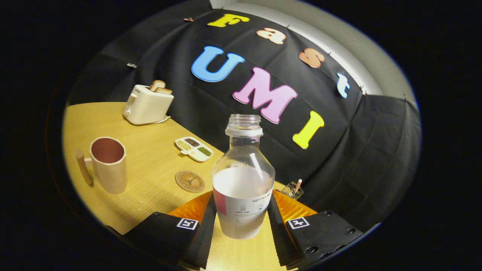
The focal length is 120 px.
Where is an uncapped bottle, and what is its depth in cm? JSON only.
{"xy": [243, 180], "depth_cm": 9.1}
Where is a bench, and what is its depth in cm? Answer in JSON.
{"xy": [150, 166], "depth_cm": 26.2}
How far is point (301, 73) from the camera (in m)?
0.69
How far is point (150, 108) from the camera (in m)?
0.38
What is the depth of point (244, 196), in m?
0.09
